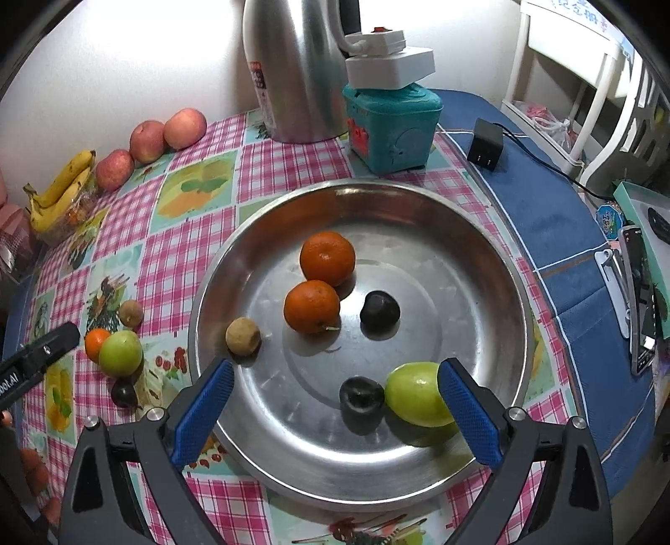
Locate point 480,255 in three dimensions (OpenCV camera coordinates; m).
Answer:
(0.112, -0.025, 0.173)

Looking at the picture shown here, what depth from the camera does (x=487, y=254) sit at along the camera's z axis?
6.59 inches

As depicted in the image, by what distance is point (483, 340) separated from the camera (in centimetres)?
16.2

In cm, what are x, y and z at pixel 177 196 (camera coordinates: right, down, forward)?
(-19.6, -11.5, 26.3)

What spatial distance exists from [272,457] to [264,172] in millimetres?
272

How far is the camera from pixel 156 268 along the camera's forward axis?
0.221 metres

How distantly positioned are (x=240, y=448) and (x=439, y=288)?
0.584 ft

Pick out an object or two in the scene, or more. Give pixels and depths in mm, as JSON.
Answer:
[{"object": "steel bowl", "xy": [482, 294], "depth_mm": 173}]

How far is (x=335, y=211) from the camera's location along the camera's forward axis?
20.8 centimetres

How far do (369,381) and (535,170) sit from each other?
354 millimetres

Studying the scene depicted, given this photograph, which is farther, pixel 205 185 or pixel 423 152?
pixel 205 185

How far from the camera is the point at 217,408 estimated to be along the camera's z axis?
89 mm

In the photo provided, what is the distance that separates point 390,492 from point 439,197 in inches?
8.21

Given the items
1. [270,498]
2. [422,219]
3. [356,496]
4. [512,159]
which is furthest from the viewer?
[512,159]

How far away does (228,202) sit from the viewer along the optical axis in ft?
0.808

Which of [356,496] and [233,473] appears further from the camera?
[233,473]

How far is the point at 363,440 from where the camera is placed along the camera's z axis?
14.7 centimetres

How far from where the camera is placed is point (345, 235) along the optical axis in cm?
21.2
